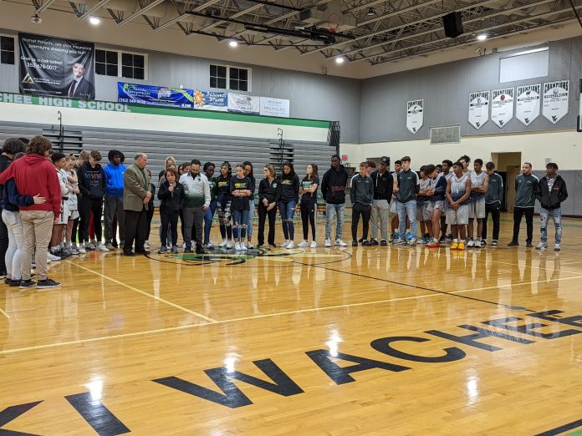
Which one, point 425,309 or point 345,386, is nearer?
point 345,386

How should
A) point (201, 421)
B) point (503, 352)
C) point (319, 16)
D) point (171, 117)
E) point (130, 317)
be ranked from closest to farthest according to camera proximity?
1. point (201, 421)
2. point (503, 352)
3. point (130, 317)
4. point (319, 16)
5. point (171, 117)

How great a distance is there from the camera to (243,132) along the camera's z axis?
931 inches

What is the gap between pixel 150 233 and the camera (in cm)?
1217

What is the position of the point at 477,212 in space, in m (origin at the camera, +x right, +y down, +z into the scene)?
(3.33, -0.10, 10.24)

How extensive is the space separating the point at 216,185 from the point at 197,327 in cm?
549

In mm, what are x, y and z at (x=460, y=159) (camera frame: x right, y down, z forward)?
(3031, -1040, 10297)

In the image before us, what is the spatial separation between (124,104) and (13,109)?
3.69m

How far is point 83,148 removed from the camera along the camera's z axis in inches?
771

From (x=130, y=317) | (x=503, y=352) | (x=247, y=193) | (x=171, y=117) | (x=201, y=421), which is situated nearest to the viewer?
(x=201, y=421)

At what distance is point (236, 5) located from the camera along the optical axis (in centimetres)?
1822

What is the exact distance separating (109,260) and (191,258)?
3.71 feet

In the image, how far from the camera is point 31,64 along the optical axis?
19.0 m

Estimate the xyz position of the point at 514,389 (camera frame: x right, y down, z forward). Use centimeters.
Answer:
(125, 96, 322)

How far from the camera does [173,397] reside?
3.02 m

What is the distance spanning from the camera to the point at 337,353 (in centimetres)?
384

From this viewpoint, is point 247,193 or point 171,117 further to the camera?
point 171,117

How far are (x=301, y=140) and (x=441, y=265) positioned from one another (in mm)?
17511

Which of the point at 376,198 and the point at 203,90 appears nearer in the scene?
the point at 376,198

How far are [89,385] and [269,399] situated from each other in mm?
1022

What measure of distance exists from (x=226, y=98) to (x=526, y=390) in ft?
69.5

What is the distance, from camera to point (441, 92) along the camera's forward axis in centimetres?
2428

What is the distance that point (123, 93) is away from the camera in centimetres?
2083
